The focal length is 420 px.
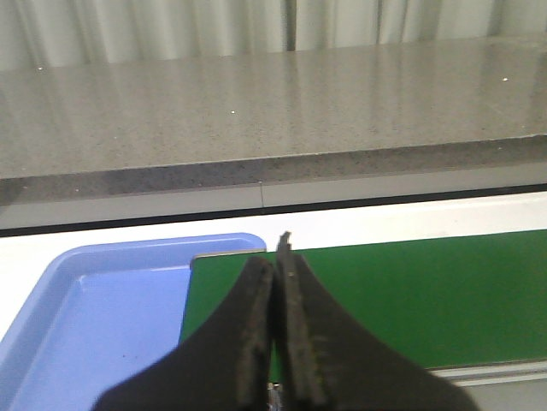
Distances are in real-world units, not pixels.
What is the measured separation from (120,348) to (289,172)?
300 mm

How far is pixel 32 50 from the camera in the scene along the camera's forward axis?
3.730ft

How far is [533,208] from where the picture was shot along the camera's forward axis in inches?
23.19

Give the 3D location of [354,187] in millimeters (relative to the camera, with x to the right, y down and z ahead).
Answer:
(116, 1, 605)

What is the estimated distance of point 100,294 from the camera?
0.498 m

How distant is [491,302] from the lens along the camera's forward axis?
14.17 inches

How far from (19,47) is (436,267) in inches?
47.11

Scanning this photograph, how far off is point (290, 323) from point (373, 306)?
30.5 centimetres

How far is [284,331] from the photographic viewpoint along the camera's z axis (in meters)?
0.092

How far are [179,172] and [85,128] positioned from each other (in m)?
0.245

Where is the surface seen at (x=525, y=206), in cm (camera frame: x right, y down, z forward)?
(35.3, 2.9, 59.4)

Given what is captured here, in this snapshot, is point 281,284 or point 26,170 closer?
point 281,284

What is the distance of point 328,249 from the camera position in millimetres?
436

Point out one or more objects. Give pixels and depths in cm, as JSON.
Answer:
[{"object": "blue tray", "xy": [61, 317], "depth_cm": 47.1}]

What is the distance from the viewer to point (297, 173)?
0.589 meters

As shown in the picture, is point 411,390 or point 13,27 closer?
point 411,390

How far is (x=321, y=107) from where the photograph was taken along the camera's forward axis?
742 mm

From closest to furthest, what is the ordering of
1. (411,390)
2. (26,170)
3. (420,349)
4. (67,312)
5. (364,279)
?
(411,390) < (420,349) < (364,279) < (67,312) < (26,170)
